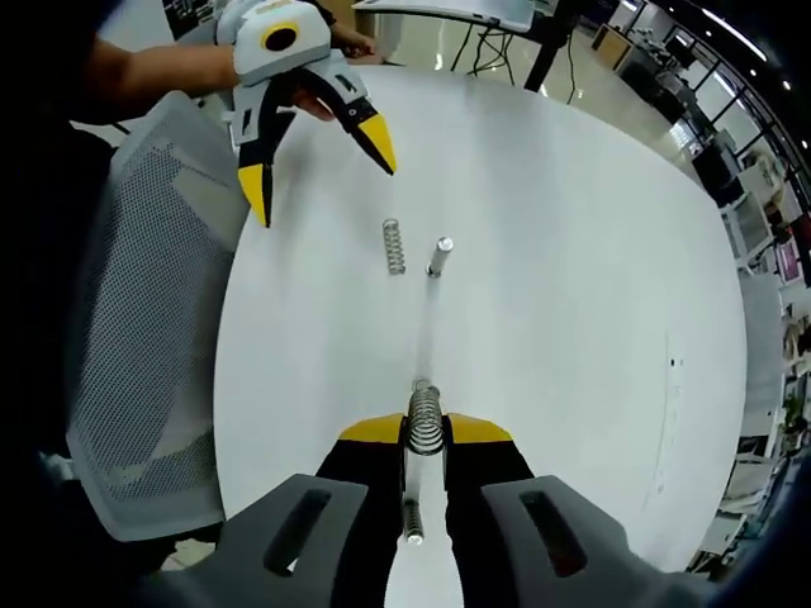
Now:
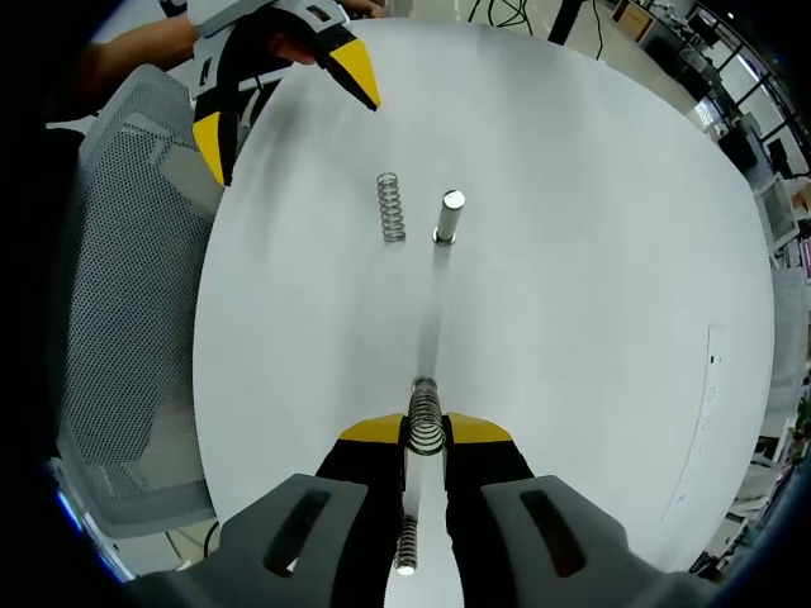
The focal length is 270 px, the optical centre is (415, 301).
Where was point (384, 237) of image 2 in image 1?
[389, 270]
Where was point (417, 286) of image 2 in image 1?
[414, 309]
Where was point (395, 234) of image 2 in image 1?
[398, 268]
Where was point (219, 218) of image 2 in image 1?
[241, 248]
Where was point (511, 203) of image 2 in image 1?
[488, 242]
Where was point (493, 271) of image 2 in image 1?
[474, 297]
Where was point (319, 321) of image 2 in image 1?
[335, 337]
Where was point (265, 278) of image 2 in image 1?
[287, 301]
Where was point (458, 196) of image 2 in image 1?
[448, 242]
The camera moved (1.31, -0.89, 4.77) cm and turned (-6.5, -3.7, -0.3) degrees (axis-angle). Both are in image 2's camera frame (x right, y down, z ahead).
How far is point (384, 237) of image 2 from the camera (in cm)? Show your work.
Same point in image 1: (389, 270)
Lens distortion: small
Corrected for the turn = (389, 270) rotated by (6.5, 3.7, 0.3) degrees = (406, 239)
Disparity in x = 406 - 384 = 22 px
Pixels from centre = 406 - 415 = -9 px
Depth = (focal length × move right - pixels from centre × move ahead) / disparity = (270 × 1.31 - (-9) × 4.77) / 22 = (353.7 - (-42.93)) / 22 = 396.63 / 22 = 18.0 cm
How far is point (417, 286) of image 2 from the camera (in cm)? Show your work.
Same point in image 1: (414, 309)
Lens distortion: small
Corrected for the turn = (414, 309) rotated by (6.5, 3.7, 0.3) degrees = (432, 278)
Disparity in x = 432 - 417 = 15 px
Pixels from centre = 432 - 415 = 17 px
Depth = (focal length × move right - pixels from centre × move ahead) / disparity = (270 × 1.31 - 17 × 4.77) / 15 = (353.7 - 81.09) / 15 = 272.61 / 15 = 18.2 cm
